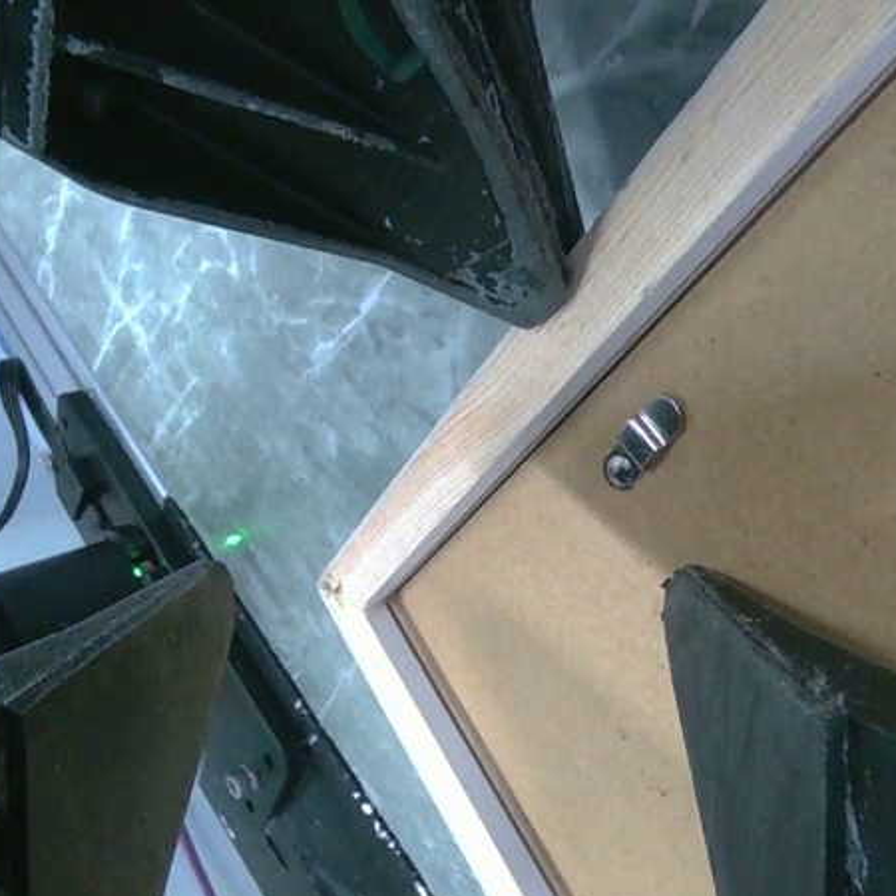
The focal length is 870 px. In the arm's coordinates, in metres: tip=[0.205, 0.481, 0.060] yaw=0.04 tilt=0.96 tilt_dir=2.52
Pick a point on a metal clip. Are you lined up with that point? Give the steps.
Metal clip: pixel (650, 433)
Going straight down, the gripper lands at: (578, 532)
Gap right in the picture ≈ 0.017 m
Gap up in the picture ≈ 0.024 m
Picture right, in the arm's axes = (cos(yaw), sin(yaw)) = (cos(0.04), sin(0.04)) = (0.999, 0.040)
Picture up, in the arm's axes = (-sin(yaw), cos(yaw)) = (-0.040, 0.999)
Move = gap right × picture right + gap up × picture up = 0.017 × (0.999, 0.040) + 0.024 × (-0.040, 0.999) = (0.016, 0.025) m
New position = tip + move = (0.205, 0.481) + (0.016, 0.025) = (0.221, 0.506) m
Distance to move = √(0.016² + 0.025²) = 0.030 m
Lined up (within 0.02 m)? 0.030 ≥ 0.02, so no
